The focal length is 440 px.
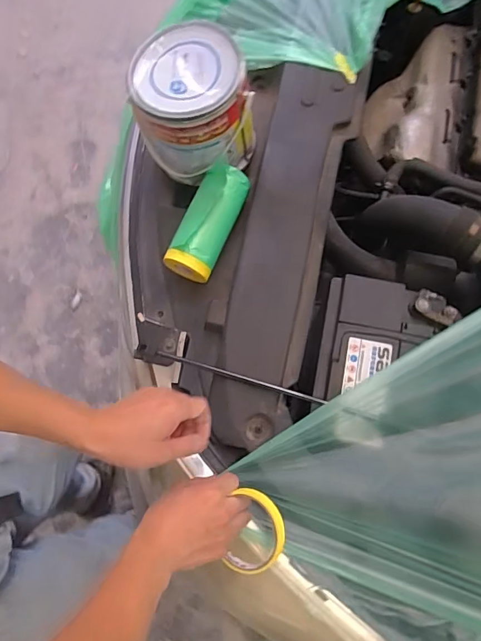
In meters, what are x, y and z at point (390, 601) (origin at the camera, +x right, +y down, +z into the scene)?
(0.168, 0.314, 0.495)

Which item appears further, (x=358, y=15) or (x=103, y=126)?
(x=103, y=126)

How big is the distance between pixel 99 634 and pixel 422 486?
35.9cm

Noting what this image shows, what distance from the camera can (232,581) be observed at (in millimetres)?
534

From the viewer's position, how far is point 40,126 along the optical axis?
1523 mm

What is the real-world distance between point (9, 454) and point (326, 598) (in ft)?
1.582

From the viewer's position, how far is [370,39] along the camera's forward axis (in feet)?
2.353

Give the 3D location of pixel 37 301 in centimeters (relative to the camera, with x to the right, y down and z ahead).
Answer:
(-63.2, -6.0, 137.3)

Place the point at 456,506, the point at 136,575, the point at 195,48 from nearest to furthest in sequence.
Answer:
1. the point at 136,575
2. the point at 456,506
3. the point at 195,48

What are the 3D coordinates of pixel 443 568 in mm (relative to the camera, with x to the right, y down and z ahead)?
(225, 275, 489)

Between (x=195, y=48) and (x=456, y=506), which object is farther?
(x=195, y=48)

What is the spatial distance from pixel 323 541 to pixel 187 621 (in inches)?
35.19

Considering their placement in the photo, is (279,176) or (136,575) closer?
(136,575)

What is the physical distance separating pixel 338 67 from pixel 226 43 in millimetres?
219

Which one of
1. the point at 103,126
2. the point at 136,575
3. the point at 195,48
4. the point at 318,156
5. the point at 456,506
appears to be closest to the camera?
the point at 136,575

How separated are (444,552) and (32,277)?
4.294ft

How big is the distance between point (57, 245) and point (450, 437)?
51.54 inches

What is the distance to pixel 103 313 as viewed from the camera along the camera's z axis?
1.358 metres

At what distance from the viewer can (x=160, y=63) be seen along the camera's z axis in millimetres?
576

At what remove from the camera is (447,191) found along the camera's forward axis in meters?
0.709

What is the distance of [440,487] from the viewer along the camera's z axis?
0.496 metres

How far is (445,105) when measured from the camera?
2.796ft

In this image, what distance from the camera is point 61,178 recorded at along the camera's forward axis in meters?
1.466
